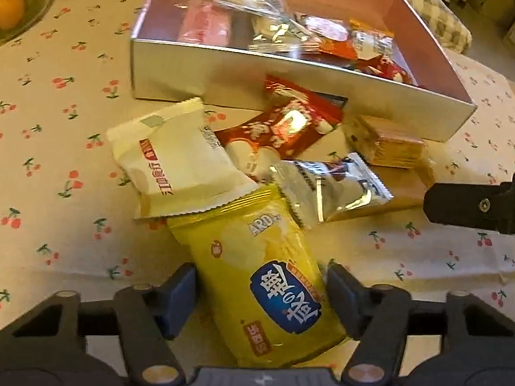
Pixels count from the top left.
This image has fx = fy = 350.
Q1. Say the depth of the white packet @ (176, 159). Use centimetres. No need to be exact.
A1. That's 17 cm.

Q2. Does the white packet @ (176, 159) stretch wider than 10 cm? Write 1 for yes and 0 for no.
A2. 0

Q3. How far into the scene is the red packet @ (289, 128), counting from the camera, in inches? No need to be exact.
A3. Depth: 8 in.

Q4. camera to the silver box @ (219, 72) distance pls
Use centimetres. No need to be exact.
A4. Estimated at 20 cm.

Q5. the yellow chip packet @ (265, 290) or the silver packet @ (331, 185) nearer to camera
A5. The yellow chip packet sits closer.

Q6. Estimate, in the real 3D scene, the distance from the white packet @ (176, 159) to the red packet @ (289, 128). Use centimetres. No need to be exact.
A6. roughly 7 cm

